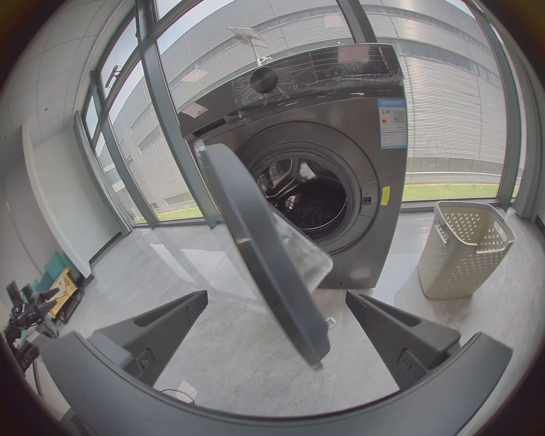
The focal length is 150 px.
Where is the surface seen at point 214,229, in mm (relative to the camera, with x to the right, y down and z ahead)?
(-590, 119, 1422)

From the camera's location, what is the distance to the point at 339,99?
0.233 m

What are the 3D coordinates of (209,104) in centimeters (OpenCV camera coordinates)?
(-16.3, -29.0, 30.4)

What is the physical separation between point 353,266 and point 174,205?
1.995 meters

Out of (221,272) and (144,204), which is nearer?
(221,272)

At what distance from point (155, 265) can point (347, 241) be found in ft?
5.228

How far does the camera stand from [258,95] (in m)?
0.265

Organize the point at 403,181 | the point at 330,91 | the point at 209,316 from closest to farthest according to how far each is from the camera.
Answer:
the point at 330,91
the point at 403,181
the point at 209,316

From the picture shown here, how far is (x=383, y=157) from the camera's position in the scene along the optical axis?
10.74 inches

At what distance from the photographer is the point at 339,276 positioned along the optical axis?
55.0 cm

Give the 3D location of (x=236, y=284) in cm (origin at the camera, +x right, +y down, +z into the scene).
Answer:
(-21.1, 38.8, 79.9)

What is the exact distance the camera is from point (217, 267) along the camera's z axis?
95.4 cm

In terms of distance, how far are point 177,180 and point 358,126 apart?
1.698 metres

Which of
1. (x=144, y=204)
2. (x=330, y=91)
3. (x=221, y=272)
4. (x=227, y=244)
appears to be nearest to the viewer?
(x=330, y=91)

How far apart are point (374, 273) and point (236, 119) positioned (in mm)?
690

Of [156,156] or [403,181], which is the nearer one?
[403,181]

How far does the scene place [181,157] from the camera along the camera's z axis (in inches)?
42.44

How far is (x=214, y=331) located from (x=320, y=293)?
0.542m

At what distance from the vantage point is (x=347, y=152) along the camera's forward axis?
11.70 inches

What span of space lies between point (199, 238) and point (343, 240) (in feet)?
4.337

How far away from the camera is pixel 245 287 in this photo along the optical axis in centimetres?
76.4

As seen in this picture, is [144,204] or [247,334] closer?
[247,334]

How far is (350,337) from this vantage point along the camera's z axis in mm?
425
